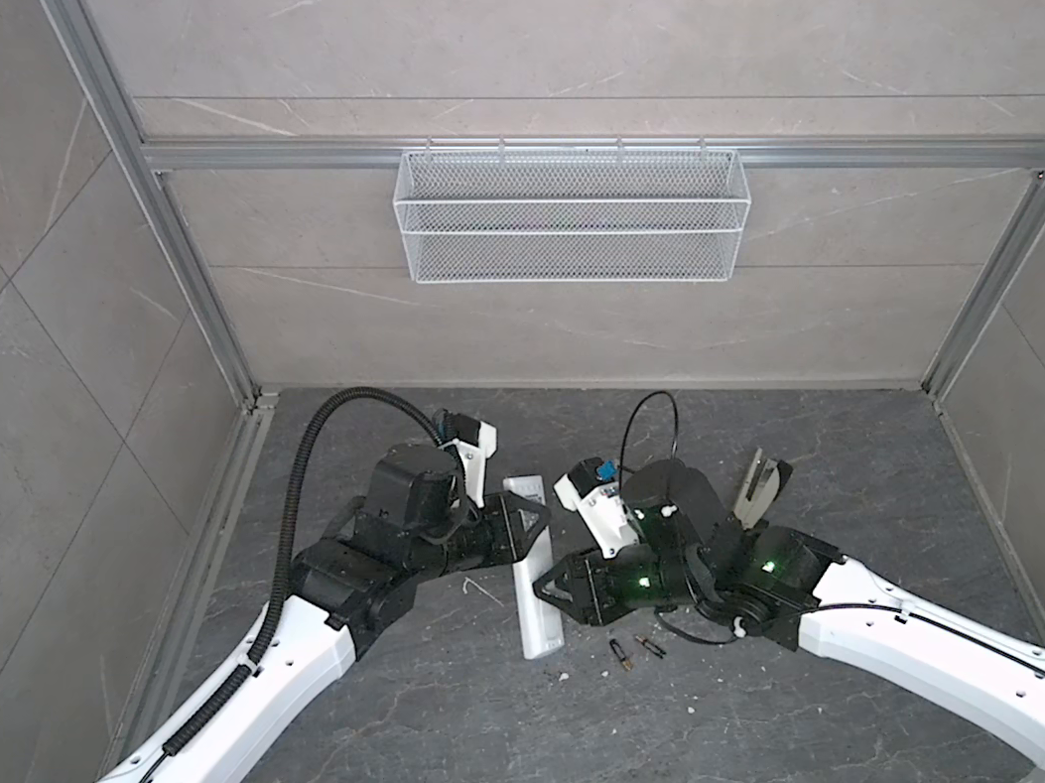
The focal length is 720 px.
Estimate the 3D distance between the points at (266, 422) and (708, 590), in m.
0.891
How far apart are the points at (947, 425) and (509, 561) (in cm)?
93.7
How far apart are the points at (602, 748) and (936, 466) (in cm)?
68.8
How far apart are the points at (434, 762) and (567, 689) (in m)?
0.178
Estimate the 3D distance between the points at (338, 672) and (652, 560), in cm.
26.9
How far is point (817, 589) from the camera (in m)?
0.520
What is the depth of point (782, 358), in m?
1.229
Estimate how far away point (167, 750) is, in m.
0.422
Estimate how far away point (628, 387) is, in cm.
123.6
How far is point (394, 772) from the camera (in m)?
0.837
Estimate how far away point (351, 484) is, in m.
1.104
